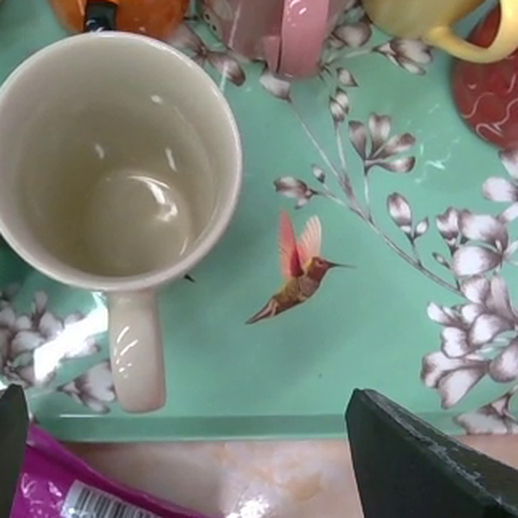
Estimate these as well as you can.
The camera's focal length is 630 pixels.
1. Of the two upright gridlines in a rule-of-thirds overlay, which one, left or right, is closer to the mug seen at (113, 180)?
left
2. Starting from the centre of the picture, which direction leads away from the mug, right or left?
right
